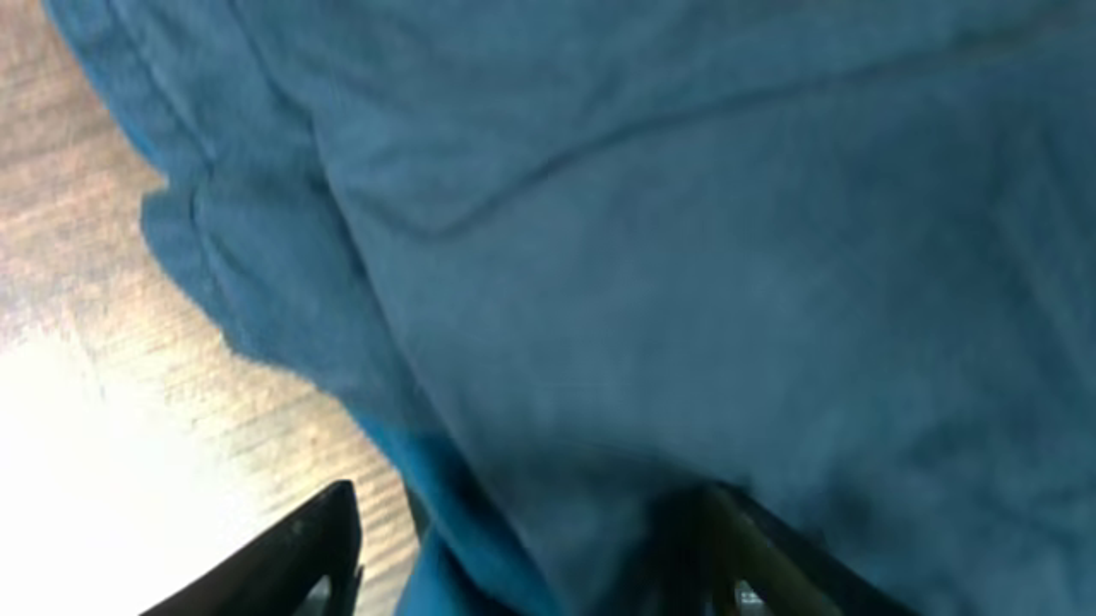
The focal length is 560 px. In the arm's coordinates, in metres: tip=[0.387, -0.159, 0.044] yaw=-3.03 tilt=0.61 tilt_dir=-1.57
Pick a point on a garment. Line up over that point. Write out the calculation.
Garment: at (660, 247)
Spot straight below the gripper: (541, 510)
Gap right in the picture ≈ 0.019 m
Gap up in the picture ≈ 0.045 m
Picture right, in the arm's axes = (cos(yaw), sin(yaw)) = (cos(-3.03), sin(-3.03)) = (-0.994, -0.111)
Picture up, in the arm's axes = (-sin(yaw), cos(yaw)) = (0.111, -0.994)
Move = gap right * picture right + gap up * picture up = 0.019 * (-0.994, -0.111) + 0.045 * (0.111, -0.994) = (-0.014, -0.047) m
Target = tip + move = (0.387, -0.159) + (-0.014, -0.047) = (0.373, -0.206) m
Distance to move = sqrt((-0.014)^2 + (-0.047)^2) = 0.049 m
Lined up before the move (within 0.02 m)? 0.049 >= 0.02, so no
